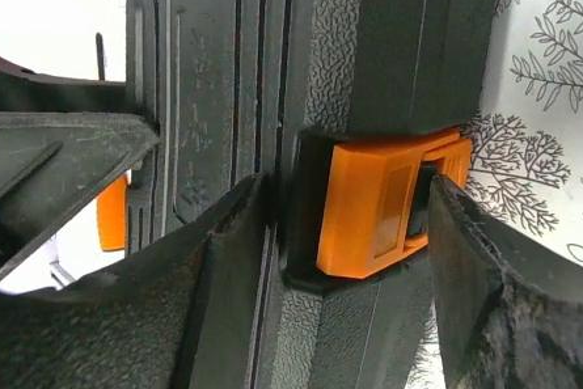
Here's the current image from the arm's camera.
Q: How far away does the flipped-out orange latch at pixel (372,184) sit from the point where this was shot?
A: about 4.8 inches
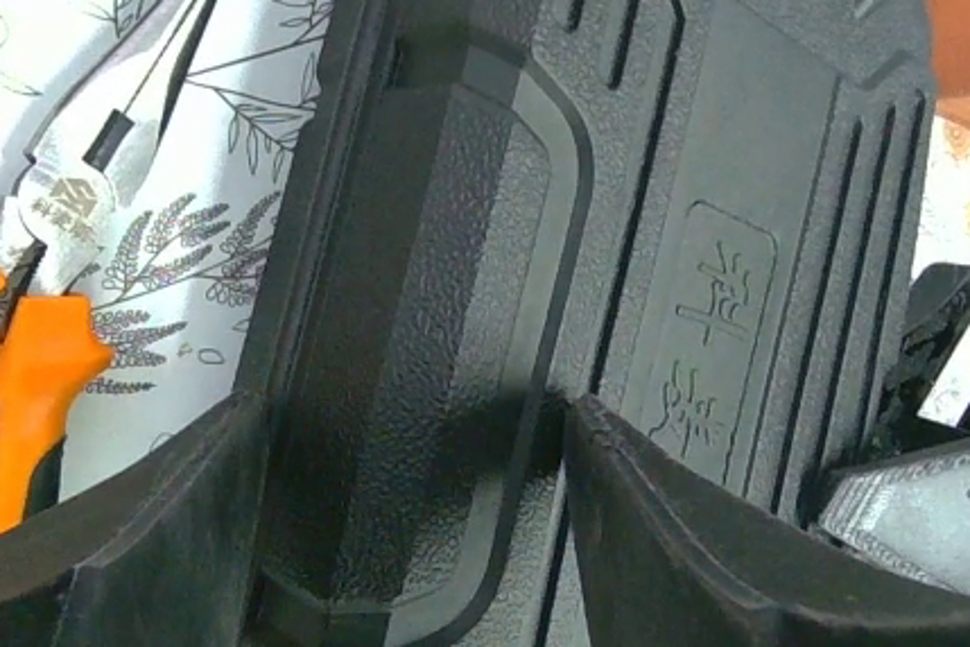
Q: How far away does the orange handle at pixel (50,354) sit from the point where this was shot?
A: about 5.7 inches
